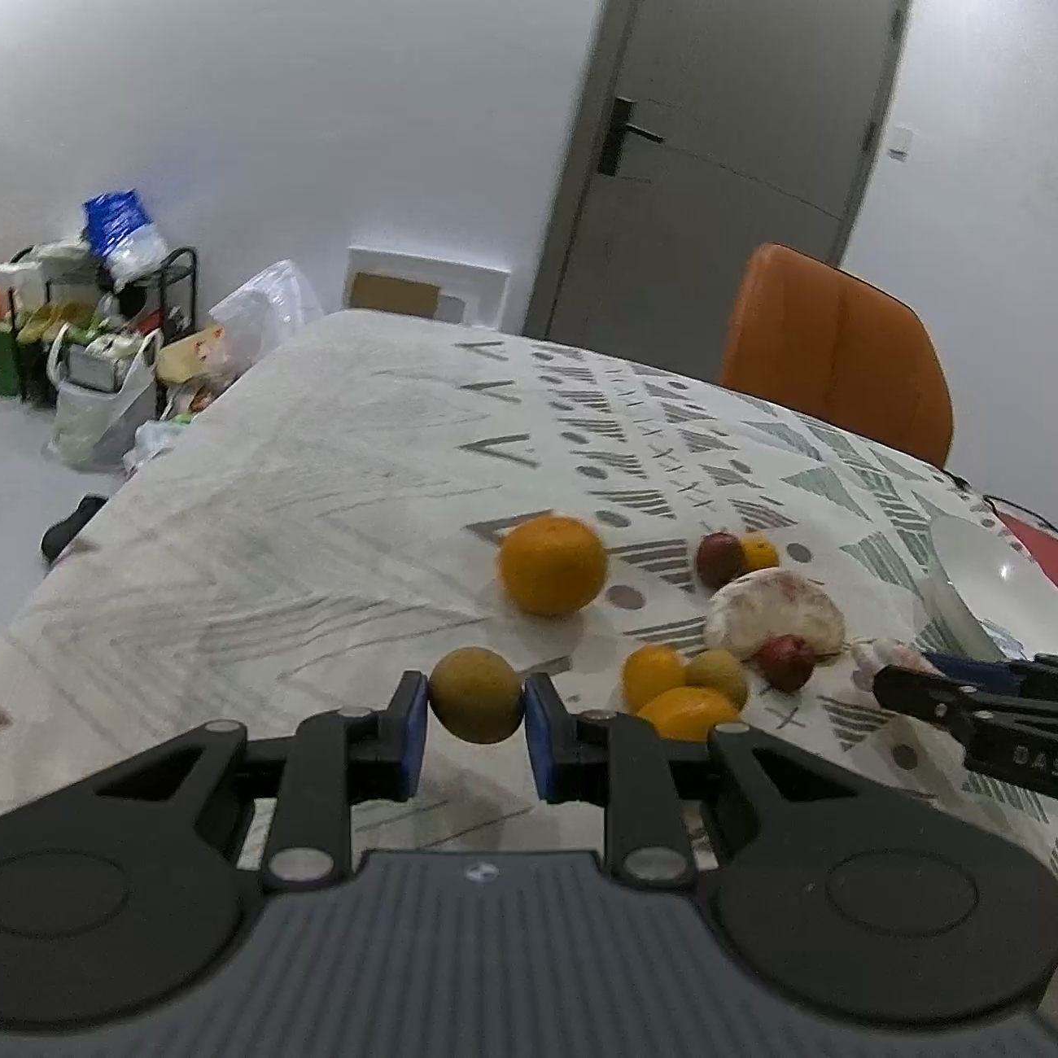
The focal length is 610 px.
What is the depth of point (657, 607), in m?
0.269
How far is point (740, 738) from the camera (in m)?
0.090
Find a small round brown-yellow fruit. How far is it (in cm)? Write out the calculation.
Pixel: (474, 684)
Endpoints: (475, 647), (475, 742)
Size in the image = 742 - 647 = 95 px
True size ≈ 2.3 cm
Distance = focal length × true size / size in the image = 610 × 2.3 / 95 = 14.8 cm
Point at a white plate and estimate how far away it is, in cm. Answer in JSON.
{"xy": [984, 604], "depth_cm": 33.2}
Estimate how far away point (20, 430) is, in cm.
149.3
